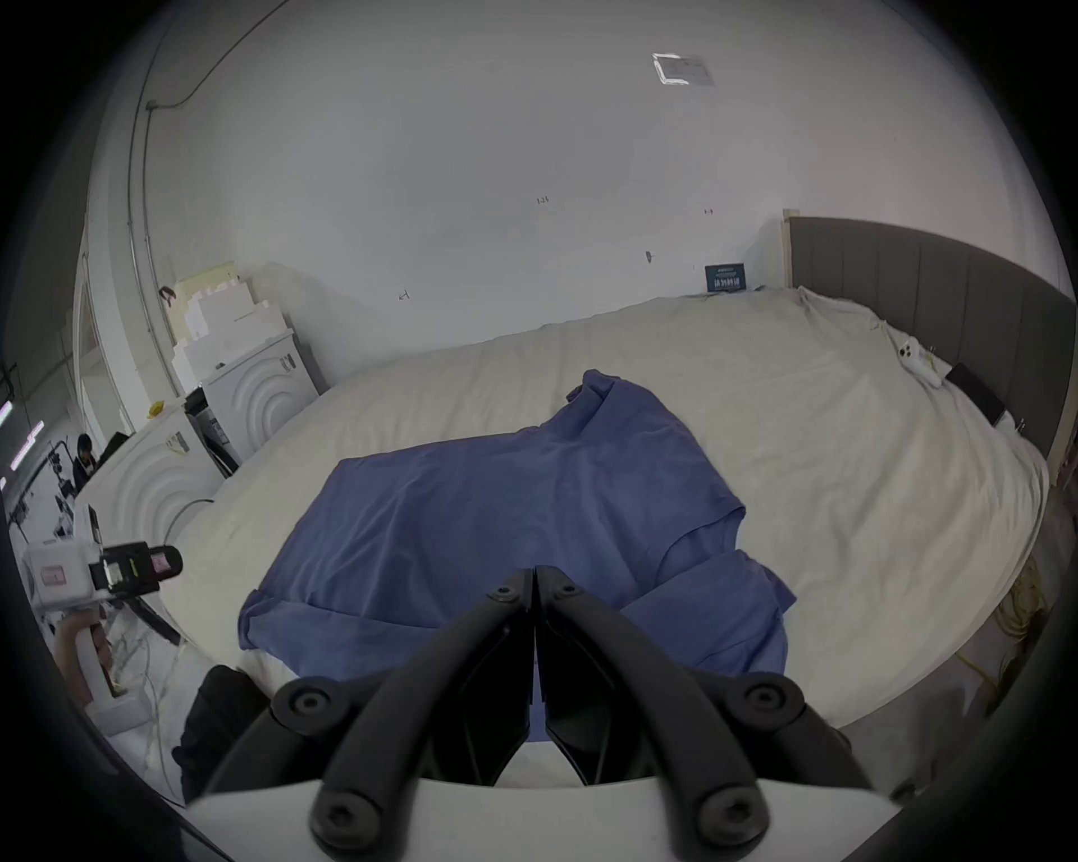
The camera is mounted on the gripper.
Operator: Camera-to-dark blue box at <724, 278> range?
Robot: The camera is 103.4 cm from the dark blue box at <724, 278>.
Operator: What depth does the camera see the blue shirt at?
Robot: Maybe 35.0 cm.
